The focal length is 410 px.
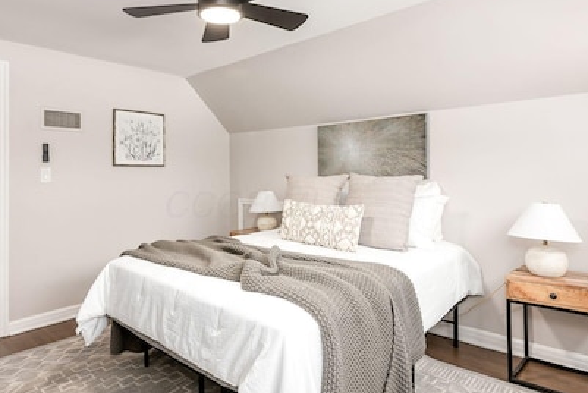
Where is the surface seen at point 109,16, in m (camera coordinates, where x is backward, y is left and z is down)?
(-2.65, 1.24, -1.19)

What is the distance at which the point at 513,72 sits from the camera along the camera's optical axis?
9.18ft

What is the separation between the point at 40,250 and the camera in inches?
128

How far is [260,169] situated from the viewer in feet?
15.1

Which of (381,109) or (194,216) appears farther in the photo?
(194,216)

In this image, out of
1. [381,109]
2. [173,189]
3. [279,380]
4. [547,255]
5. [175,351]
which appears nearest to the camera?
[279,380]

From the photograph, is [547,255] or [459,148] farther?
[459,148]

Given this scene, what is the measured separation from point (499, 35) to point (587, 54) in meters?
0.48

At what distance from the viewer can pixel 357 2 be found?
8.22 ft

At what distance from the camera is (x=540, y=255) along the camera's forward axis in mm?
2586

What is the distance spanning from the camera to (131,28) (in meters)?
2.87

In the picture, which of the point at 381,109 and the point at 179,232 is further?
the point at 179,232

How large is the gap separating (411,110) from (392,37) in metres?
0.75

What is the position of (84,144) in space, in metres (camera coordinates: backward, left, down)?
(-3.50, 1.88, -0.46)

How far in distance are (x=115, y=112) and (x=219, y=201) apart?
5.25ft

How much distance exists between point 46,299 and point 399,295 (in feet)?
9.54

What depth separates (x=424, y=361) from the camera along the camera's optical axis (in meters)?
2.85

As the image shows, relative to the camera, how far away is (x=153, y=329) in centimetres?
208

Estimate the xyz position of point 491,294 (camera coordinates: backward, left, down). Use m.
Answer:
(-3.13, -1.43, 0.72)

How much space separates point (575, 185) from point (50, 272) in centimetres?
395

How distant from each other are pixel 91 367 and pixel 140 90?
100.0 inches

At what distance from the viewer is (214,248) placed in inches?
104

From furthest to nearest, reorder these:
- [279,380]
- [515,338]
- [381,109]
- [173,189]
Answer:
[173,189], [381,109], [515,338], [279,380]
